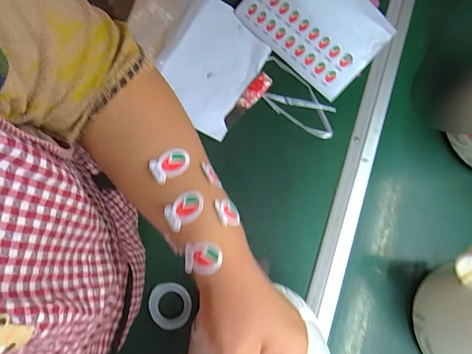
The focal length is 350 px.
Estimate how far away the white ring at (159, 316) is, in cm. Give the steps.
Endpoints: (170, 281), (170, 331)
Physical size ~ 6.9 cm
Size in the image = 331 - 281 = 50 px
Depth = focal length * physical size / size in the image = 350 * 6.9 / 50 = 48.3 cm
